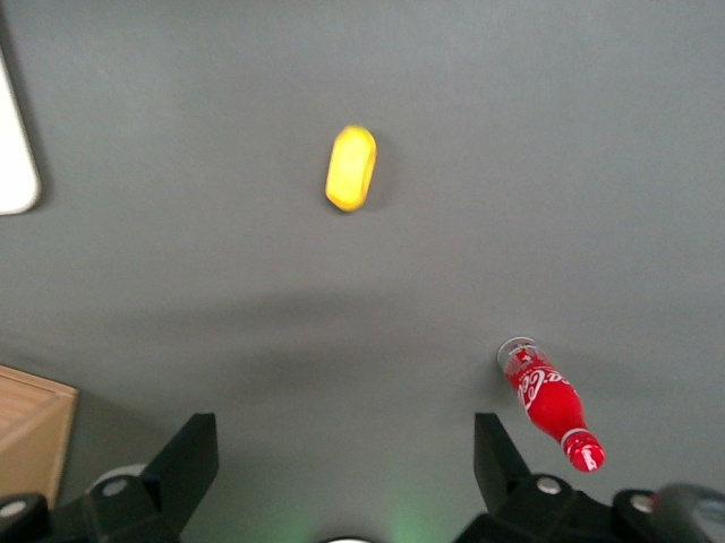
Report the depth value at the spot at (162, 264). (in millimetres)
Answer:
496
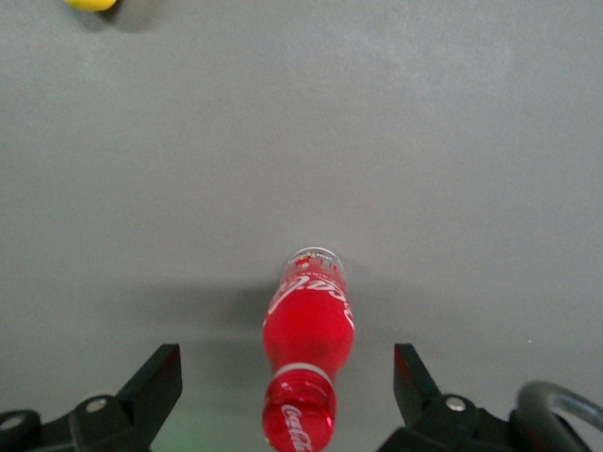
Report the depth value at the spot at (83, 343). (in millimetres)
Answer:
327
